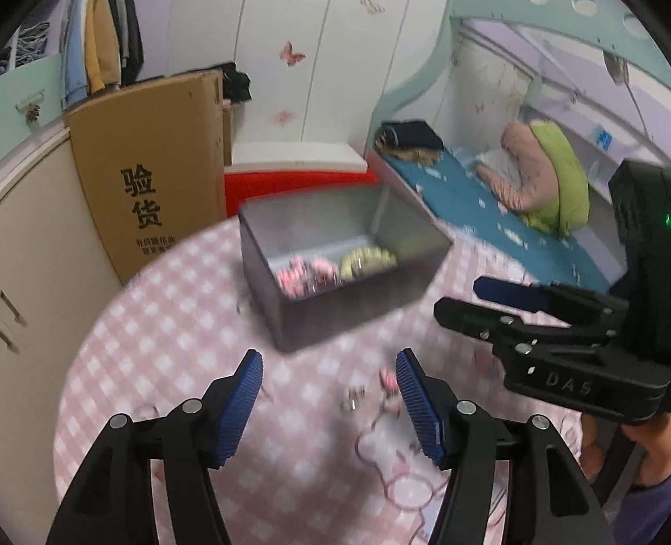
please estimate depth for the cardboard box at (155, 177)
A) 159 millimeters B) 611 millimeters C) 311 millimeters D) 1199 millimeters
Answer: B
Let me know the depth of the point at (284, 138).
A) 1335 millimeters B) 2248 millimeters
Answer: A
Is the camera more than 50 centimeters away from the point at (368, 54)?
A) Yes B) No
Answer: A
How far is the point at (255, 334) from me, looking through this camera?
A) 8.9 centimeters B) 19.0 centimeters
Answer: B
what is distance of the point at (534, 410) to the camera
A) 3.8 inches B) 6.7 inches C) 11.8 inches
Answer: B
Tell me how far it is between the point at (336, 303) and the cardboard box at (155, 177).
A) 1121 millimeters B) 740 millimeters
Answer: B
